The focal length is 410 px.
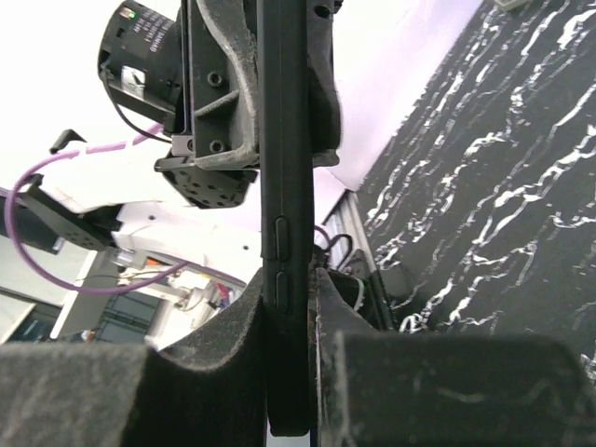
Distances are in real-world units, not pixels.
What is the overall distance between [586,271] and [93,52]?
28.91 inches

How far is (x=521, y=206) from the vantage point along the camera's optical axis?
366mm

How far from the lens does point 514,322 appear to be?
32.0cm

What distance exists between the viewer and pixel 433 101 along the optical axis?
0.628 metres

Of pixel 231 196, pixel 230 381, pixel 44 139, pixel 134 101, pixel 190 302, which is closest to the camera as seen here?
pixel 230 381

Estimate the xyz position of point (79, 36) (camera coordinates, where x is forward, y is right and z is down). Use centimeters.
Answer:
(65.7, -34.8, -29.8)

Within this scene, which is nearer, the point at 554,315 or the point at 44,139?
the point at 554,315

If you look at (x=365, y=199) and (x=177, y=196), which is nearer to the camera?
(x=177, y=196)

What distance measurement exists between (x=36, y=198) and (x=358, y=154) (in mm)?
522

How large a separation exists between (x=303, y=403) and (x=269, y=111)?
3.03 inches

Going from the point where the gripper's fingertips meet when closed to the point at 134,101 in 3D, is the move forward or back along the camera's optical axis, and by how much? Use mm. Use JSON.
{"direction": "forward", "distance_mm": 130}

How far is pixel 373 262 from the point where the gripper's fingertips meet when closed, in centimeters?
45.3

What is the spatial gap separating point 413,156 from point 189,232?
34.8cm

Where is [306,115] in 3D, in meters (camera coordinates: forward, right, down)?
(0.103, 0.002, -0.027)

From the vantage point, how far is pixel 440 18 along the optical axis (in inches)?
25.66

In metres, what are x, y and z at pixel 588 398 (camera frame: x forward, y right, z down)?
(0.030, 0.023, 0.014)

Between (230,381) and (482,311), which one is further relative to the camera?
(482,311)

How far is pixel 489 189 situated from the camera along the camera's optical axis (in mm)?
417

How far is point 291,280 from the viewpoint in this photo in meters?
0.105

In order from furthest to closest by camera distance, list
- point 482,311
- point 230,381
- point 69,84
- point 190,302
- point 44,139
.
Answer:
point 190,302 → point 44,139 → point 69,84 → point 482,311 → point 230,381

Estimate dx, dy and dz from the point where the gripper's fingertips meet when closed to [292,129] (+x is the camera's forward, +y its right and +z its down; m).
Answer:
(-0.047, 0.000, -0.043)

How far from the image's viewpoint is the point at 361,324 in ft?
0.295

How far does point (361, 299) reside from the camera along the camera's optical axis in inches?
21.09

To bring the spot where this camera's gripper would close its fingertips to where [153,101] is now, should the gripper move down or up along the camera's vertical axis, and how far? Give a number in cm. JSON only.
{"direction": "up", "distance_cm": 9.7}

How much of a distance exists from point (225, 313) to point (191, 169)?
229 millimetres

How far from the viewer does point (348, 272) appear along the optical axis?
633mm

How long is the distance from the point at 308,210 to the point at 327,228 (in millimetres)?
732
